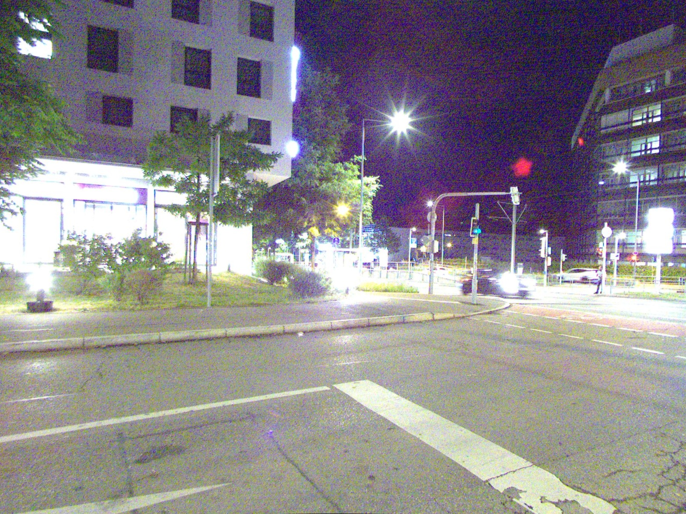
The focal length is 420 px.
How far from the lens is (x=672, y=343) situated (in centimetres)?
795

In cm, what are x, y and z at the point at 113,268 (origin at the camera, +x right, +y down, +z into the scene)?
(-596, 29, 1091)

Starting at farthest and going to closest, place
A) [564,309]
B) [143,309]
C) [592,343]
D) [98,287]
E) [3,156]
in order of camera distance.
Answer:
[564,309] > [98,287] > [3,156] > [143,309] > [592,343]

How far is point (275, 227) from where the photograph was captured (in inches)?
1623

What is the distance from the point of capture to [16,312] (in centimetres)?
760

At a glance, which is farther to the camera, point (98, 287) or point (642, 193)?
point (642, 193)

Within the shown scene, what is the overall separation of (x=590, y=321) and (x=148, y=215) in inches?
701

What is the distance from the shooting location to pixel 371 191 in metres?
34.3

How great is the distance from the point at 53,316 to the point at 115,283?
6.61ft

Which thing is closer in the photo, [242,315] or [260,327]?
[260,327]

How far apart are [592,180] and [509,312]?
59.2 m

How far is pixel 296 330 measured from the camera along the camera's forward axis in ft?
26.6

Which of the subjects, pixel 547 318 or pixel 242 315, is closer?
pixel 242 315

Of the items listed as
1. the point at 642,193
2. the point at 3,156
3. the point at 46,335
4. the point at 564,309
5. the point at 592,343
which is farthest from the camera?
the point at 642,193

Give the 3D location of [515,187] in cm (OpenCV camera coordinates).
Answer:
(1027, -398, 2527)

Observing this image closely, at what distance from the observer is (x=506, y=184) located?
25.4 metres

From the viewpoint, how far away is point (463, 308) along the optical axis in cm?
1255

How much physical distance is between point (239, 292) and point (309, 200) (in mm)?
19890

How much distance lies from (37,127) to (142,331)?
13.9ft

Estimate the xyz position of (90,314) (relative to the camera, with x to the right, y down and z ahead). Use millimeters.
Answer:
(-4614, 1015, 7661)

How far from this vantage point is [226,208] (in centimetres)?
1409

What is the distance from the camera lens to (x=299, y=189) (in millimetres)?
32488

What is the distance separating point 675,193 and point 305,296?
2284 inches
